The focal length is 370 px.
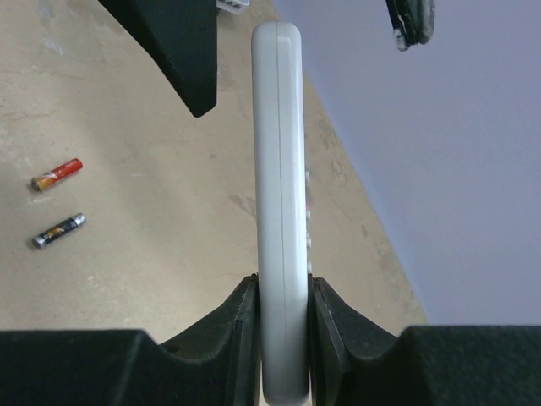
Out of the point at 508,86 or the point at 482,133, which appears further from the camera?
the point at 482,133

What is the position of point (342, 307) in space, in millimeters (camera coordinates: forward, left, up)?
(97, -19, -28)

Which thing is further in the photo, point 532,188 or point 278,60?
point 532,188

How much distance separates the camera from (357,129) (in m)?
0.724

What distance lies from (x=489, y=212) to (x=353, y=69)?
14.26 inches

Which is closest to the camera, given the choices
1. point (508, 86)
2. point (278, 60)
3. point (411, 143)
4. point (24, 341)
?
point (24, 341)

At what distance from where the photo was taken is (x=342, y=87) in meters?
0.712

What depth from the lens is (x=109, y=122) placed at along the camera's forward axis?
0.375m

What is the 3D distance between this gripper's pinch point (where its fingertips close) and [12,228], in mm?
246

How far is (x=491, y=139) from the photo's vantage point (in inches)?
23.61

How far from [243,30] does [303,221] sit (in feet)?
1.842

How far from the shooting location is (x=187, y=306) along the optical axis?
37.0cm

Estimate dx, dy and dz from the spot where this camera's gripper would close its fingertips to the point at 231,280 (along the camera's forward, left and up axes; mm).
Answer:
(272, 50, -60)

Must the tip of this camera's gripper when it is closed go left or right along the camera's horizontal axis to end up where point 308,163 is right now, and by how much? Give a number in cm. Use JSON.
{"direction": "right", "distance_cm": 5.9}

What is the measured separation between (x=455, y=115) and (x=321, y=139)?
0.770 ft

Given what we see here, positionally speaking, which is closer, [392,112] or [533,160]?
[533,160]

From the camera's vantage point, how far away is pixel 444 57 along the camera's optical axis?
599 mm

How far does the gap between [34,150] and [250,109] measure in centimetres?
30.2

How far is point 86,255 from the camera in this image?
0.319 m

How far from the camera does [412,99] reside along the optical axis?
25.58 inches

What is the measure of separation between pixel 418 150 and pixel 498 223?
19.4 cm

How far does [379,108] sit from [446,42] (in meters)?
0.154

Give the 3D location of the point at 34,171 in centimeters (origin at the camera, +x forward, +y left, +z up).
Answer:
(31.1, 19.5, 2.6)

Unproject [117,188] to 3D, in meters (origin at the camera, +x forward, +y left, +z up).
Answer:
(0.358, 0.146, 0.014)

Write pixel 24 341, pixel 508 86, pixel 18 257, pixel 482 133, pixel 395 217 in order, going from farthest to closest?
pixel 395 217, pixel 482 133, pixel 508 86, pixel 18 257, pixel 24 341

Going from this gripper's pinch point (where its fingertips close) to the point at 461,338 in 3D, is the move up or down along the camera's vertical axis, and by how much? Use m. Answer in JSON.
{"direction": "up", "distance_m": 0.016}

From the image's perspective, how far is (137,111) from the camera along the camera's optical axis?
1.321 ft
